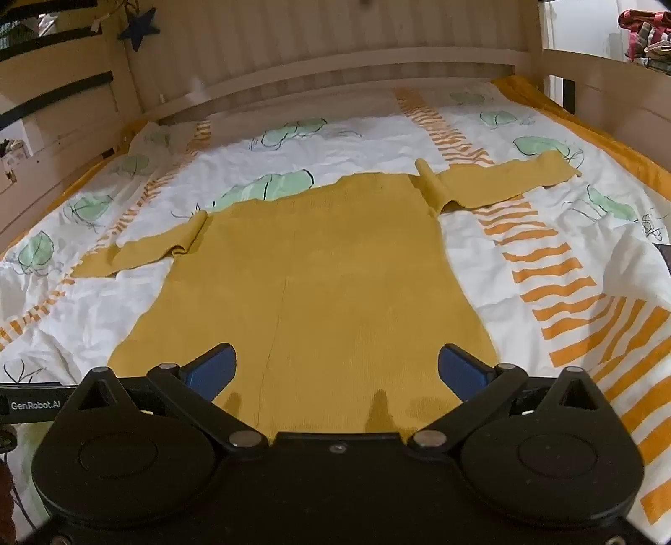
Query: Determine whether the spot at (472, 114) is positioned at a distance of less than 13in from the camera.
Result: no
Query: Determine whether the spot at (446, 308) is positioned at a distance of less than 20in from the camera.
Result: yes
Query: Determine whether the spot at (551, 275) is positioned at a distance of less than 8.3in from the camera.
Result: no
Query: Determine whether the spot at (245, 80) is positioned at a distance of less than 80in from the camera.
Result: yes
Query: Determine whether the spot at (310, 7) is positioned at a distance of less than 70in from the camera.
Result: yes
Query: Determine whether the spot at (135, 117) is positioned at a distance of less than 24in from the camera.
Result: no
